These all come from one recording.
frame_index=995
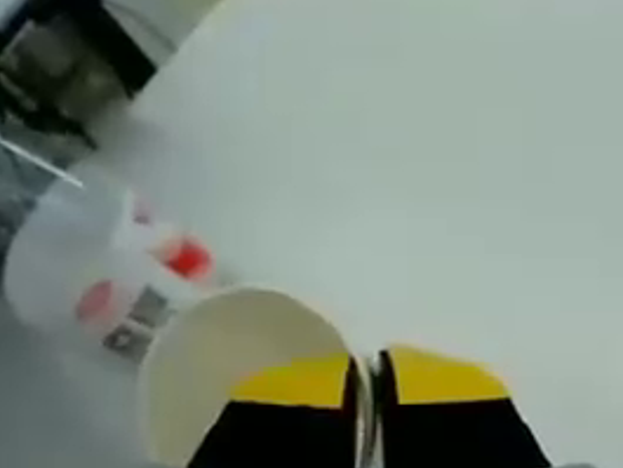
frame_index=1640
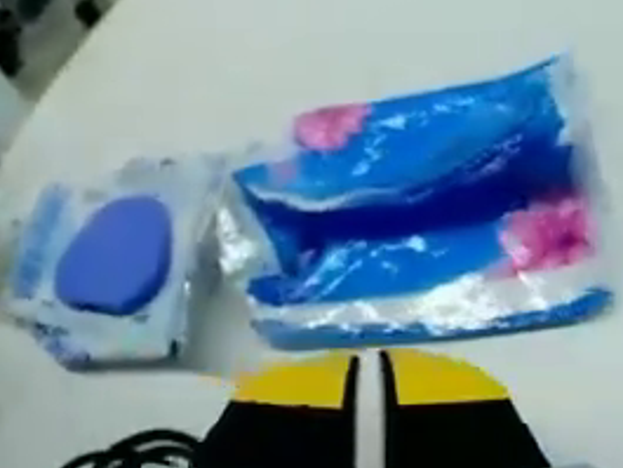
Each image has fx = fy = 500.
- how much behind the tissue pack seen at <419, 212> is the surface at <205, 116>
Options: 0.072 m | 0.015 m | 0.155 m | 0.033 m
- 0.155 m
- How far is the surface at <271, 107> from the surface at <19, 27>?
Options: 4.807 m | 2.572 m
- 4.807 m
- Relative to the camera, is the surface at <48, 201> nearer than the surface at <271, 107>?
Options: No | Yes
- No
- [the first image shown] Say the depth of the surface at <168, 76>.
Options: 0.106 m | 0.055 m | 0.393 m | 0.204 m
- 0.393 m
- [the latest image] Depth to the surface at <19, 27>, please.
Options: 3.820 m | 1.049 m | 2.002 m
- 3.820 m
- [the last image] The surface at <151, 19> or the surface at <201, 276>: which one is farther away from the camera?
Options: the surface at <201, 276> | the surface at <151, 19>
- the surface at <151, 19>
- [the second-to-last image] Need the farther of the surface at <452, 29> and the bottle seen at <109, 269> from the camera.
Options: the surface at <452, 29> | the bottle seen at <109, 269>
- the surface at <452, 29>
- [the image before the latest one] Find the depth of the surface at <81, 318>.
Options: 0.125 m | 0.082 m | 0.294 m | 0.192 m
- 0.125 m
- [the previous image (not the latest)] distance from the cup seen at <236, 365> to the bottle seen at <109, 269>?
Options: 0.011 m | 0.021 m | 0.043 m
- 0.043 m
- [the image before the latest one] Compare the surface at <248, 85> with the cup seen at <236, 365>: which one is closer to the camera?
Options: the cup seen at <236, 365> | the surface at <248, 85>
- the cup seen at <236, 365>
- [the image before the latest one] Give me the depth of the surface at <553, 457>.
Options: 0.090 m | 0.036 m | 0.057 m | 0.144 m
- 0.144 m
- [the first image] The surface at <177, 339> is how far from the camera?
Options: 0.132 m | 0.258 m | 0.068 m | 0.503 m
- 0.132 m
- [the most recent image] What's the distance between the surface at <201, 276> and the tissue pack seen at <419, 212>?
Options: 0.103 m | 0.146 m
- 0.103 m
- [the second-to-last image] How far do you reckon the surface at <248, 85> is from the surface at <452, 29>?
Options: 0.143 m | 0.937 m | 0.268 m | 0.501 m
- 0.143 m
